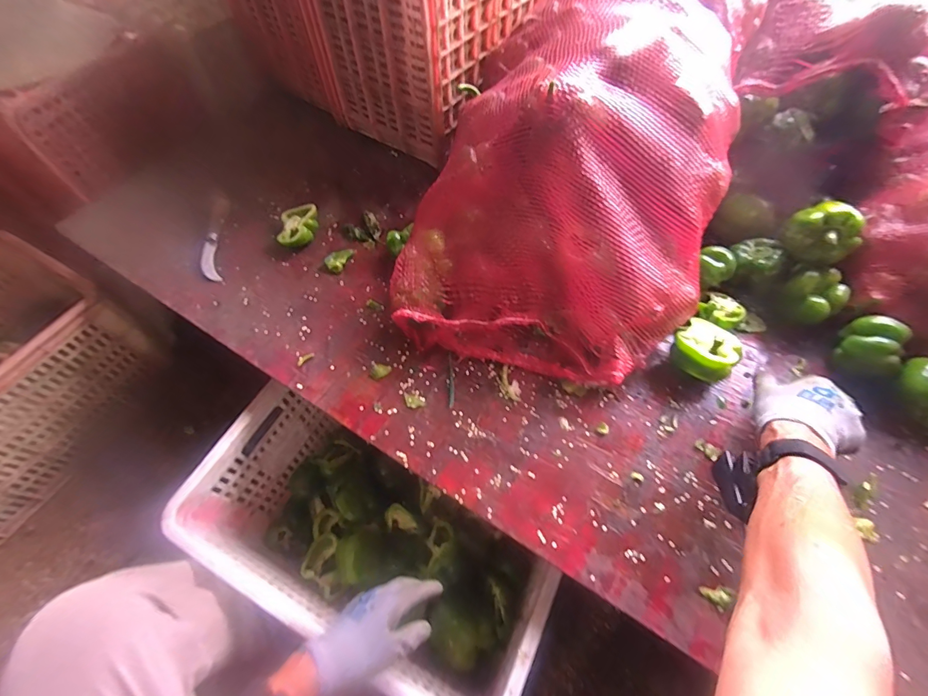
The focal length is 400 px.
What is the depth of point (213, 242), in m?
0.68
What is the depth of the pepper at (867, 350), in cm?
51.4
